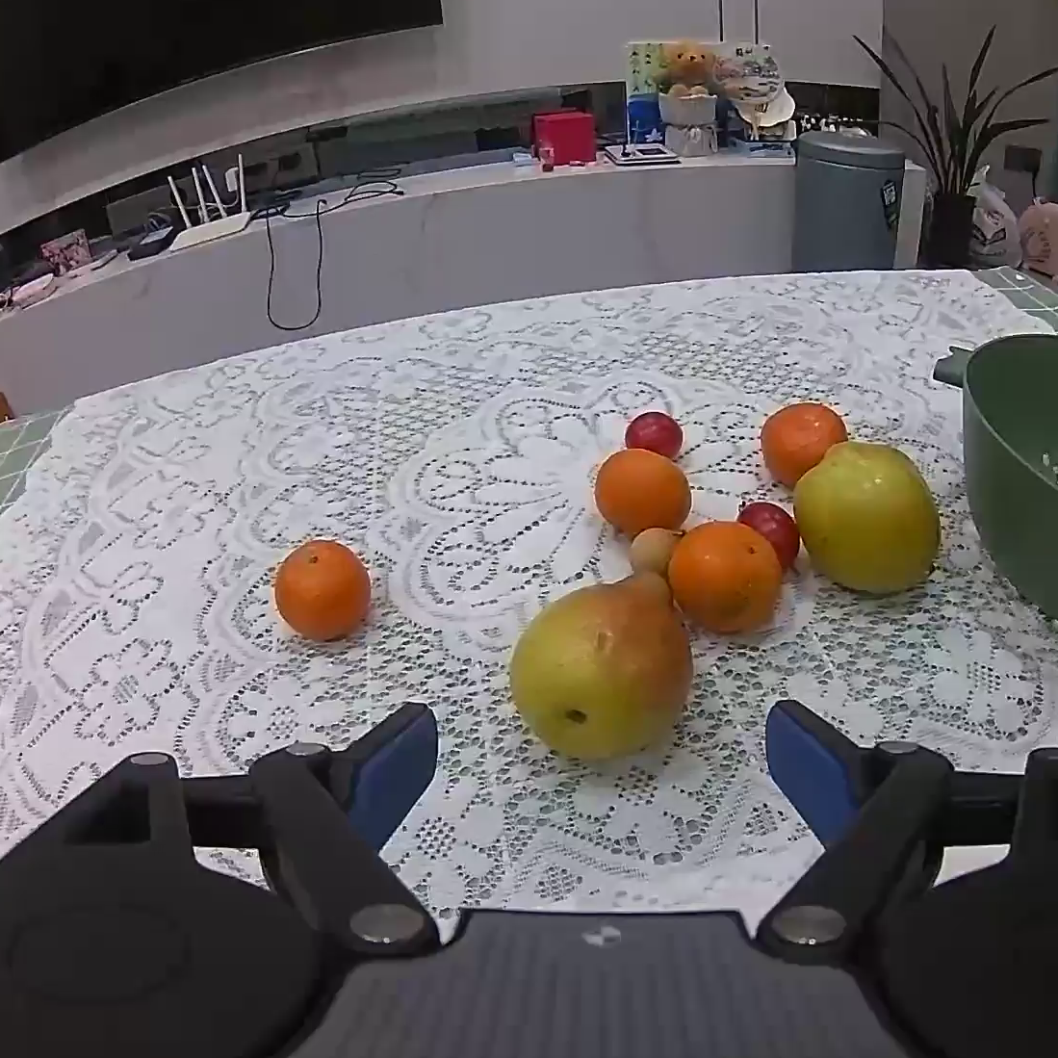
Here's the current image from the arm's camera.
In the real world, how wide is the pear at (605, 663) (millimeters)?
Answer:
62 mm.
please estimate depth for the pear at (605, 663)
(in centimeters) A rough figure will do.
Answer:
23 cm.
